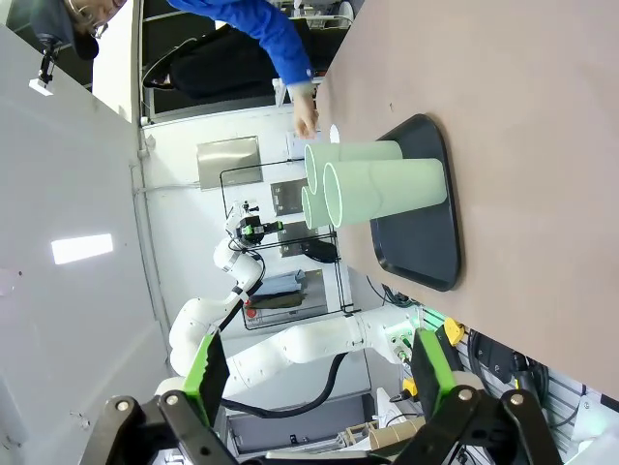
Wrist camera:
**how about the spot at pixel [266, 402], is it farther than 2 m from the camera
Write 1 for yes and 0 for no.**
1

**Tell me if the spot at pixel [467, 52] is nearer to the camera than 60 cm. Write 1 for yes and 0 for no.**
1

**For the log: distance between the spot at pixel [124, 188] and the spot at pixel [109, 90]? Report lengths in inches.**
Approximately 52.5 in

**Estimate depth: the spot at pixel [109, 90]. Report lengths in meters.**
Approximately 3.569 m

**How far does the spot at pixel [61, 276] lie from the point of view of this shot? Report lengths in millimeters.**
Approximately 2098 mm

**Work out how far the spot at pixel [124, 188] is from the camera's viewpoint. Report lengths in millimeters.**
Approximately 3564 mm

